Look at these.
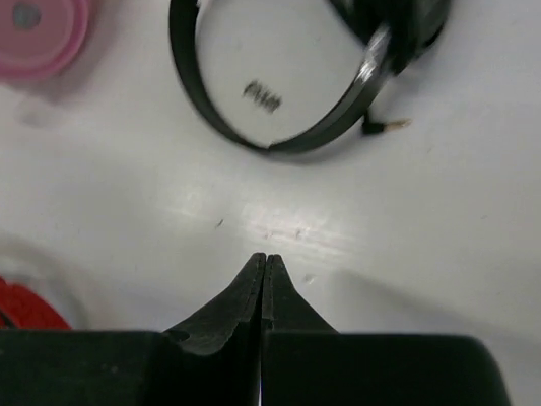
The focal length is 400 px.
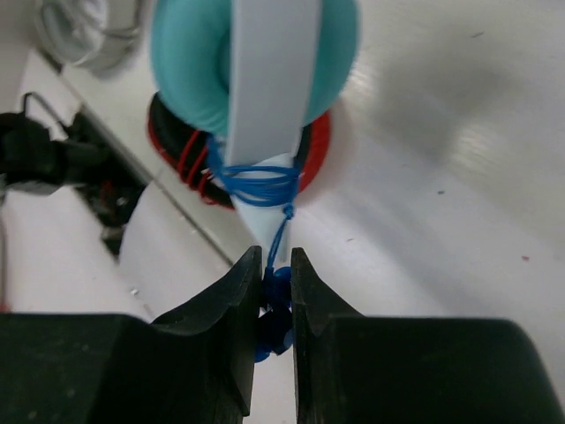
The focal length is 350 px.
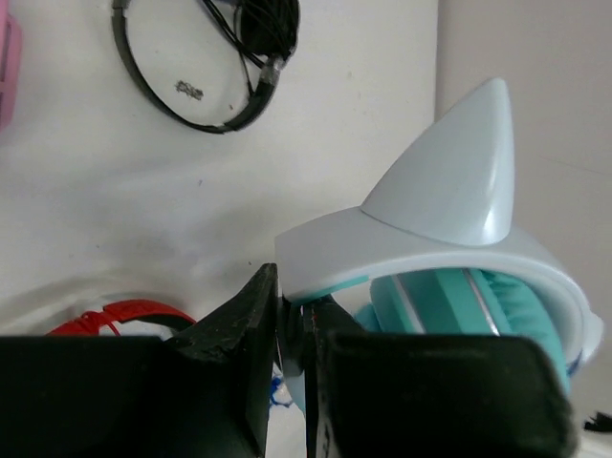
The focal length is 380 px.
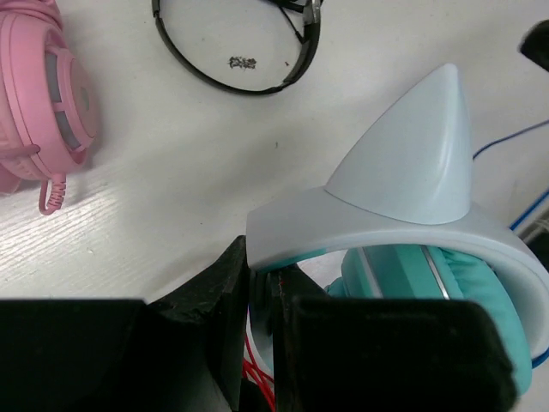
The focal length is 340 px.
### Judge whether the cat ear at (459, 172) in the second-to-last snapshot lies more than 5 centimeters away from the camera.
yep

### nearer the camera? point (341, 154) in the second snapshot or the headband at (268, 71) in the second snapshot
headband at (268, 71) in the second snapshot

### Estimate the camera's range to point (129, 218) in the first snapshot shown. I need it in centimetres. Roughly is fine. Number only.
28

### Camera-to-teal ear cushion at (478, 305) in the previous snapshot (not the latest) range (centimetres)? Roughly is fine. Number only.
11

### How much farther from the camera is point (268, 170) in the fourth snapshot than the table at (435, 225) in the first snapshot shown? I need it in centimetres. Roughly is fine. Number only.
13

